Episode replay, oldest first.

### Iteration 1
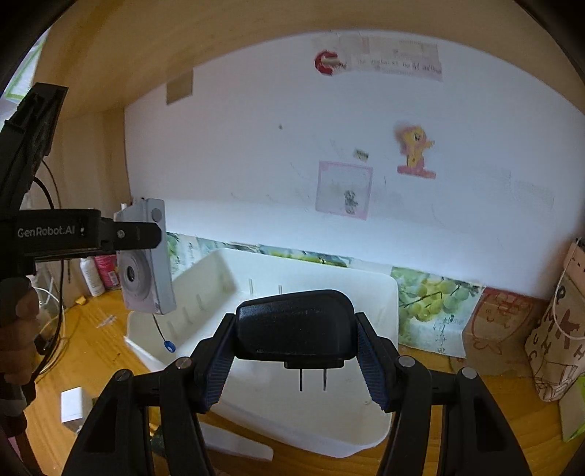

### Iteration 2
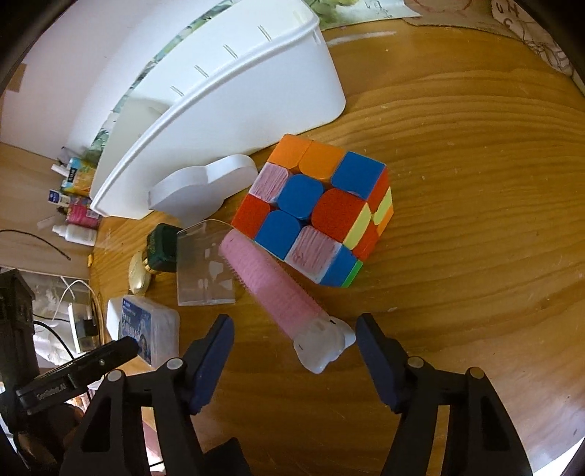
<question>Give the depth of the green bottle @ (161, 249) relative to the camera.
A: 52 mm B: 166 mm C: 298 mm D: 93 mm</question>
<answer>B</answer>
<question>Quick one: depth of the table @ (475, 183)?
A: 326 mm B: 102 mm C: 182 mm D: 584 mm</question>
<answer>B</answer>
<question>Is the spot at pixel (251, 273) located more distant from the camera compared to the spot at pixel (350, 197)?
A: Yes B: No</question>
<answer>A</answer>
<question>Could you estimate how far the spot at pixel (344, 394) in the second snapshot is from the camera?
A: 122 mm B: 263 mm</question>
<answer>A</answer>
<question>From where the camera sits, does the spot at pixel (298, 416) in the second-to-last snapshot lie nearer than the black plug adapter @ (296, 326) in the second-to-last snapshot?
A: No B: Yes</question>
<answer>A</answer>
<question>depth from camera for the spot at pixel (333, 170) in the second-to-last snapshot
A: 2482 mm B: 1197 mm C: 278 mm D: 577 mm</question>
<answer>C</answer>
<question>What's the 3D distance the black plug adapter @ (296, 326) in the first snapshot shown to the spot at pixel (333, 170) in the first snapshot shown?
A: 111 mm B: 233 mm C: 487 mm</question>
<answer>B</answer>
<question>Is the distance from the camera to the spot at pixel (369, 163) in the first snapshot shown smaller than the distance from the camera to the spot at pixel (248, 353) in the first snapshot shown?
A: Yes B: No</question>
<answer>B</answer>
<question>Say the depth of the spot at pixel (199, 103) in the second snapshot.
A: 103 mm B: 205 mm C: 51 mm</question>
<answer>A</answer>
